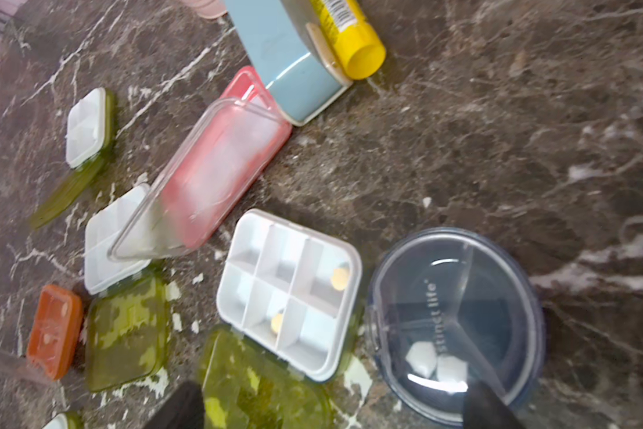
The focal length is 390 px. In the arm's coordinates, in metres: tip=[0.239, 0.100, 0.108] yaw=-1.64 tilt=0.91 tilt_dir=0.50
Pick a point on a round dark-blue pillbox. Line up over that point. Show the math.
Round dark-blue pillbox: at (456, 319)
Spot straight below the gripper: (444, 359)
Error right in the image ≈ 0.006 m
Error up in the image ≈ 0.014 m
Image right, in the arm's axes = (cos(yaw), sin(yaw)) = (cos(-1.64), sin(-1.64)) = (-0.069, -0.998)
Image up, in the arm's axes = (-sin(yaw), cos(yaw)) = (0.998, -0.069)
Move = error right × image right + error up × image up = 0.006 × (-0.069, -0.998) + 0.014 × (0.998, -0.069) = (0.014, -0.007) m
Goal = tip + move = (0.239, 0.100) + (0.014, -0.007) = (0.253, 0.093) m
Distance to move = √(0.014² + (-0.007)²) = 0.016 m
Lined up before the move (within 0.02 m)? 0.016 < 0.02, so yes
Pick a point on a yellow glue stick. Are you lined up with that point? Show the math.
Yellow glue stick: at (340, 10)
Spot straight below the gripper: (444, 359)
Error right in the image ≈ -0.046 m
Error up in the image ≈ 0.170 m
Image right, in the arm's axes = (cos(yaw), sin(yaw)) = (cos(-1.64), sin(-1.64)) = (-0.069, -0.998)
Image up, in the arm's axes = (-sin(yaw), cos(yaw)) = (0.998, -0.069)
Move = error right × image right + error up × image up = -0.046 × (-0.069, -0.998) + 0.170 × (0.998, -0.069) = (0.173, 0.034) m
Goal = tip + move = (0.239, 0.100) + (0.173, 0.034) = (0.412, 0.134) m
Distance to move = √(0.173² + 0.034²) = 0.176 m
Lined up (within 0.02 m)? 0.176 ≥ 0.02, so no
